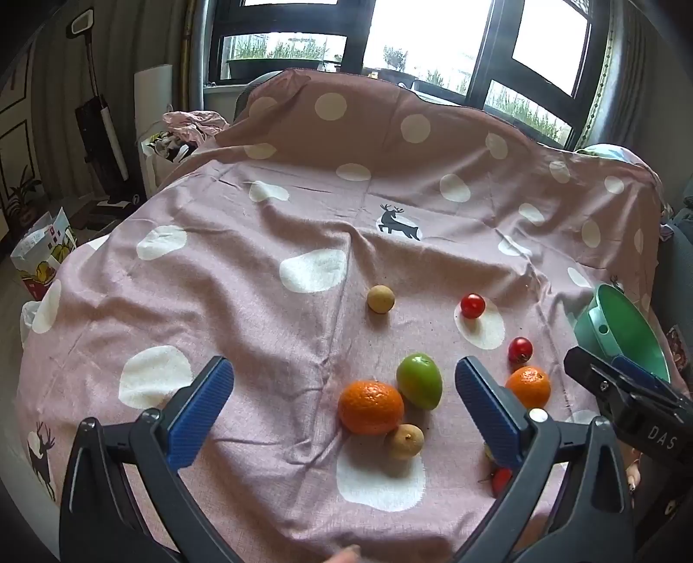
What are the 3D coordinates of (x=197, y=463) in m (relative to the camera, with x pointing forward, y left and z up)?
(0.118, 0.093, -0.112)

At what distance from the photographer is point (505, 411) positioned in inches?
2.57

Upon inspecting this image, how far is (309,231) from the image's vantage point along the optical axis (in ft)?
0.949

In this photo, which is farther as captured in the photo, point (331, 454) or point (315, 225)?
point (315, 225)

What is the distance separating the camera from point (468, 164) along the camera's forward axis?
48.0 centimetres

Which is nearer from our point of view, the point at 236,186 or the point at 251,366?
the point at 251,366

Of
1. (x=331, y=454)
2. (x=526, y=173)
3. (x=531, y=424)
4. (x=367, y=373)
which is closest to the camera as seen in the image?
(x=531, y=424)

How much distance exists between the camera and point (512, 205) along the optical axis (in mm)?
468

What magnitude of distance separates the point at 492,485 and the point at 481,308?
7.12 inches

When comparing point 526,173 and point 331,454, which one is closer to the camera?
point 331,454

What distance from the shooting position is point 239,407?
15.4 cm

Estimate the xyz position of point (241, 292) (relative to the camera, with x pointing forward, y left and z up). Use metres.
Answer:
(0.228, 0.096, -0.008)

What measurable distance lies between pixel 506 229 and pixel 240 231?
0.434m

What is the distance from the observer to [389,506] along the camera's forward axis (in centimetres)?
11.6

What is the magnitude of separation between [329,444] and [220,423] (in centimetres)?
6.9

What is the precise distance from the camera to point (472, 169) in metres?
0.479

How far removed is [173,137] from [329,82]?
0.380 metres

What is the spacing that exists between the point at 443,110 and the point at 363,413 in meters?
0.611

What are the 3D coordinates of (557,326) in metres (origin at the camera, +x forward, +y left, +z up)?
(0.241, -0.250, -0.052)

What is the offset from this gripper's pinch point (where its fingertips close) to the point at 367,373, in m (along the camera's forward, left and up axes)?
(0.076, -0.016, -0.038)

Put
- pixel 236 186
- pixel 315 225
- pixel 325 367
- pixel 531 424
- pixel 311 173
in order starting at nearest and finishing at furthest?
pixel 531 424 < pixel 325 367 < pixel 315 225 < pixel 236 186 < pixel 311 173

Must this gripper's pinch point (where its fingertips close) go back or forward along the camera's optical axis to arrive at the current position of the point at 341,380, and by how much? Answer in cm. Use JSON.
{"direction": "forward", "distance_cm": 5.4}

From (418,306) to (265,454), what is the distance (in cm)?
20.5

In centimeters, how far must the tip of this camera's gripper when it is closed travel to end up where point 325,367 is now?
5.0

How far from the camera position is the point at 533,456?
0.146ft

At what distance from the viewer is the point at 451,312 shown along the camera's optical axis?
0.273 metres

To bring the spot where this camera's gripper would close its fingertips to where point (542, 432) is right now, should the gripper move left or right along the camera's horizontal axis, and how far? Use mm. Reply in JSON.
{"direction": "right", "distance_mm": 56}
